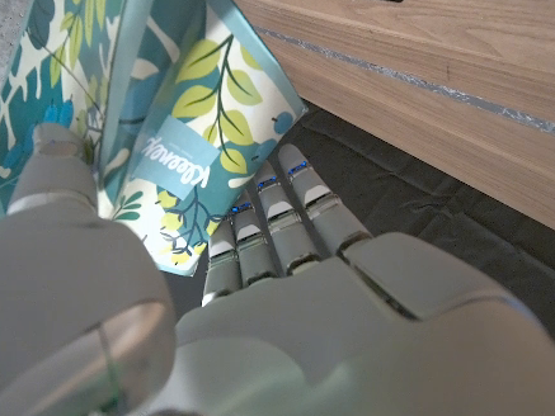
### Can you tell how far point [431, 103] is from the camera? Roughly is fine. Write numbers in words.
Four hundred twelve millimetres

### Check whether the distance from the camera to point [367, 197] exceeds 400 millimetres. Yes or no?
Yes

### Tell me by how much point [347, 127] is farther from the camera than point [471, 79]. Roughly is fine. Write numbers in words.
Four hundred eight millimetres

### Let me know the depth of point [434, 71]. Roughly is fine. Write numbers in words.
Three hundred fifty-one millimetres

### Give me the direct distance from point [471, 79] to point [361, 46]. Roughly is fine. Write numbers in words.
One hundred forty-seven millimetres

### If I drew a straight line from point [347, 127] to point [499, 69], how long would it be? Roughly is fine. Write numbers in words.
Four hundred forty-eight millimetres

